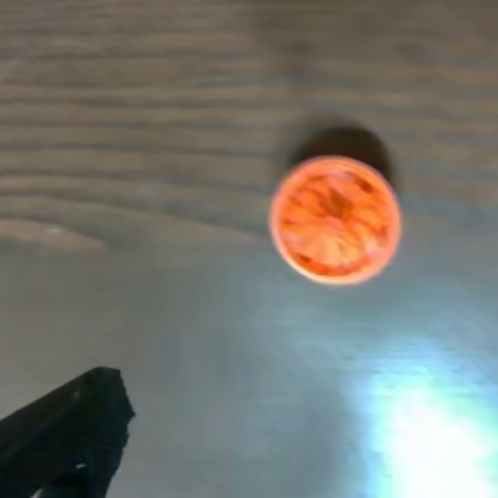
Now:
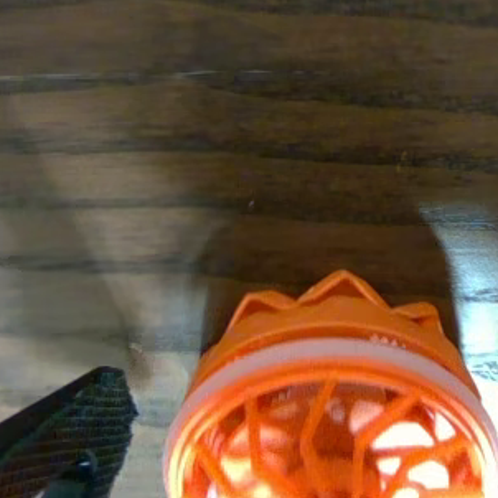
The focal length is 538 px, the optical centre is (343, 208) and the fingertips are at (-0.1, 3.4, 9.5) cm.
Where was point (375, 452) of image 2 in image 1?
[353, 216]
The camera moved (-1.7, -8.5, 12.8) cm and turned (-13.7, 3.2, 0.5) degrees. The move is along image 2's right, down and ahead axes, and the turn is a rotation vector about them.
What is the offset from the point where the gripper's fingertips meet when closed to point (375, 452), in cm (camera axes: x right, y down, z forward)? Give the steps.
In image 1: (353, 216)
Lens distortion: small
Without the rotation = (353, 216) rotated by (13.7, -3.2, -0.5) degrees = (322, 85)
Parallax in y = 85 - 452 = -367 px
Pixels from centre = 85 - 208 = -123 px
Depth = (focal length * move down - pixels from centre * move ahead) / parallax = (538 * (-8.5) - (-123) * 12.8) / (-367) = (-4573 - (-1574.4)) / (-367) = -2998.6 / (-367) = 8.2 cm
Right of the camera = (x - centre x) * depth / focal length = (375 - 343) * 8.2 / 538 = 0.5 cm
Down from the camera = (y - centre y) * depth / focal length = (452 - 208) * 8.2 / 538 = 3.7 cm
From the fingertips = (right, down, depth) - fingertips = (0.5, 3.7, 8.2) - (-0.1, 3.4, 9.5) = (0.6, 0.3, -1.3) cm
Is that point where the fingertips would close? yes
